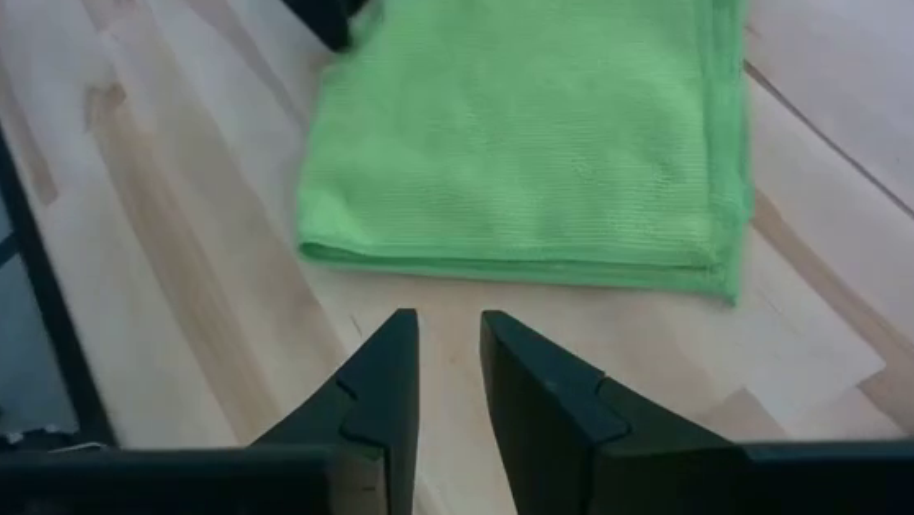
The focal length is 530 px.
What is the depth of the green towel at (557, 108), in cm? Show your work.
True size ≈ 21.0 cm
Endpoints: (322, 88), (745, 125)
Apparent size = sqrt((745 - 322)^2 + (125 - 88)^2) = 425 px
Depth = focal length * true size / apparent size = 530 * 21.0 / 425 = 26.2 cm
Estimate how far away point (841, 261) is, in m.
0.21
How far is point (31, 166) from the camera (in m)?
0.36
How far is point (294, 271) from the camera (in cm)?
28.3
